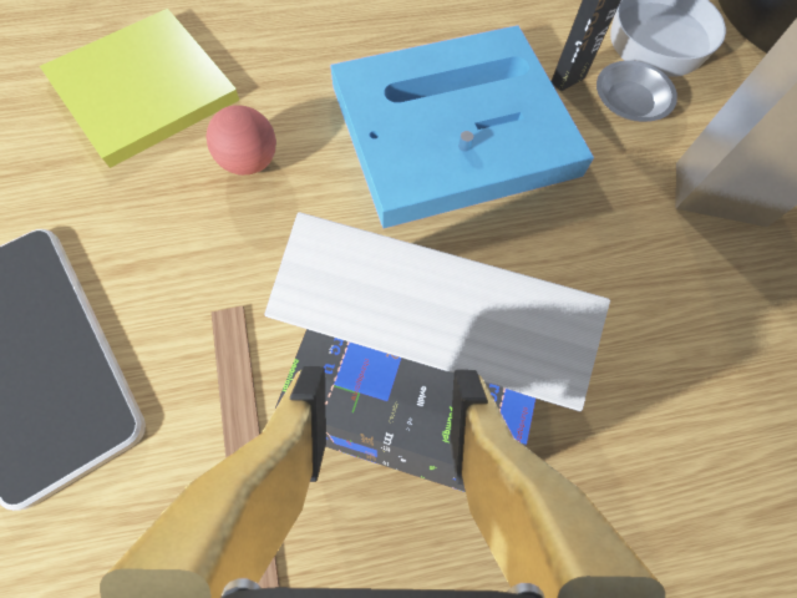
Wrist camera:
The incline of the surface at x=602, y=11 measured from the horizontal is 89 deg.
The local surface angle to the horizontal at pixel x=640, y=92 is 1 deg.
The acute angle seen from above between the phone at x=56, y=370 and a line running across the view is 56 deg.
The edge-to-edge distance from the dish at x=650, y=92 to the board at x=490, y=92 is 0.032 m.
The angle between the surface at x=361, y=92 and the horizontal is 0 deg.
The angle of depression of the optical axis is 67 deg.
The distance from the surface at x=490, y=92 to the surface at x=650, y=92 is 0.118 m.
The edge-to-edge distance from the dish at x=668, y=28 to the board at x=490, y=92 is 0.069 m.
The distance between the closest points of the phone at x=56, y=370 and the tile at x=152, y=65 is 0.053 m.
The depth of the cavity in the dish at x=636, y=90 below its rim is 0.008 m.
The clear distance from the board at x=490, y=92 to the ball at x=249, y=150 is 0.046 m.
